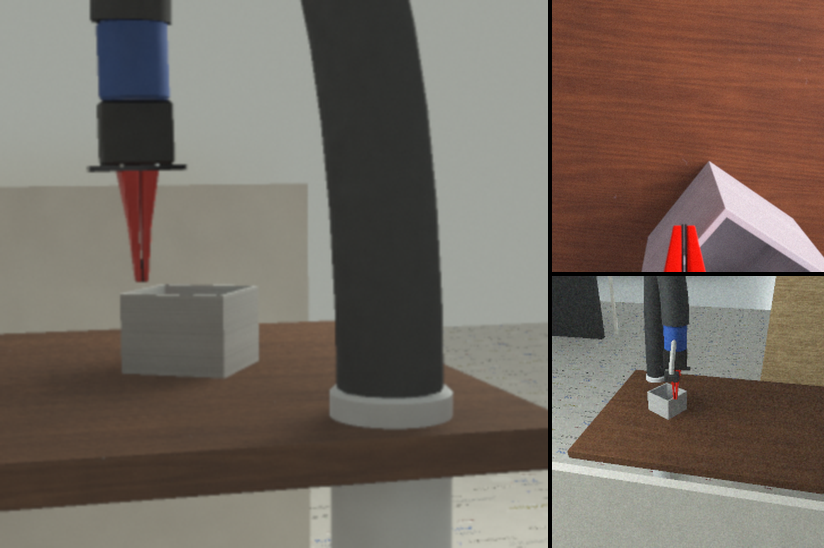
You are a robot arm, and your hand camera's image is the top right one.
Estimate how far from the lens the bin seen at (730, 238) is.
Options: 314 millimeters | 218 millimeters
218 millimeters

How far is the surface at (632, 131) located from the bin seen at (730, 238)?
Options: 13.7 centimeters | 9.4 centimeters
13.7 centimeters

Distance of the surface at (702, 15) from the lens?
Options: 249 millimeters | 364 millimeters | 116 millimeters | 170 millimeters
170 millimeters

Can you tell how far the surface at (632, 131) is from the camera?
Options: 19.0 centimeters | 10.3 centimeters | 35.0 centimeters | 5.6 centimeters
19.0 centimeters

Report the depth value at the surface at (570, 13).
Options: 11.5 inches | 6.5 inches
6.5 inches

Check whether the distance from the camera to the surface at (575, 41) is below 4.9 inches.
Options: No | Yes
No

